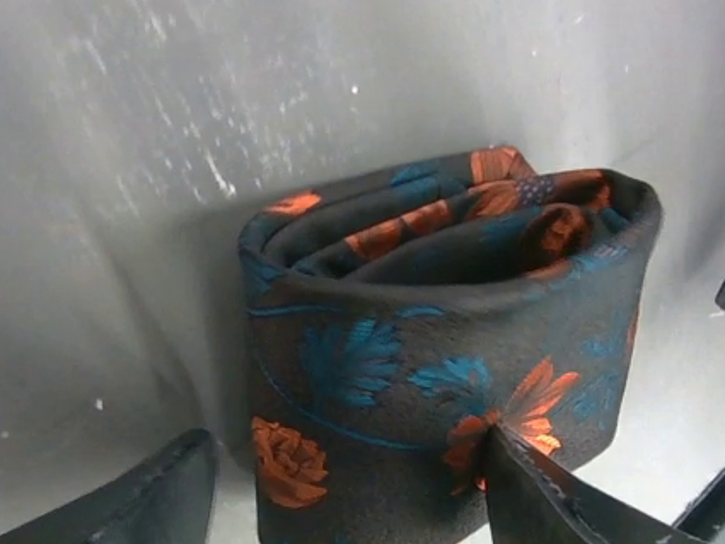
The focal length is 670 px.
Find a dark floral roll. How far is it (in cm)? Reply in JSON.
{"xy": [440, 299], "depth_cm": 11.7}
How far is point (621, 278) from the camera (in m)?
0.14
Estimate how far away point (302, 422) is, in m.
0.13
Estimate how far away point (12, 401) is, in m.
0.13
